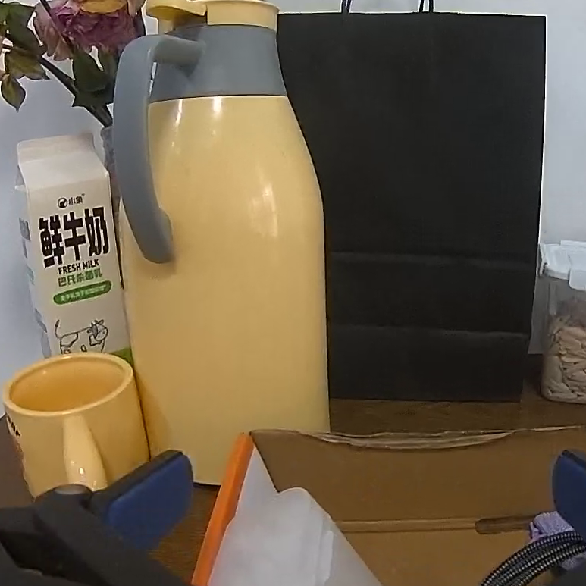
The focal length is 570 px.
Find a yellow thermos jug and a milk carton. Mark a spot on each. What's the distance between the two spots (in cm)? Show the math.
Yellow thermos jug: pixel (215, 170), depth ≈ 30.9 cm
Milk carton: pixel (67, 231), depth ≈ 40.0 cm
Difference across the image ≈ 15.3 cm
Depth difference = 40.0 - 30.9 = 9.1 cm
Straight-line distance = √(difference across the image² + depth difference²) = √(15.3² + 9.1²) = 17.8 cm
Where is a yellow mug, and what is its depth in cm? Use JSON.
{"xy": [76, 426], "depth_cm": 29.5}
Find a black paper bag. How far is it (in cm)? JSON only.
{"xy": [421, 114], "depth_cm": 43.0}
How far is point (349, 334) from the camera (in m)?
0.485
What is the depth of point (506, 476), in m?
0.317
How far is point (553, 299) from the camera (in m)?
0.456
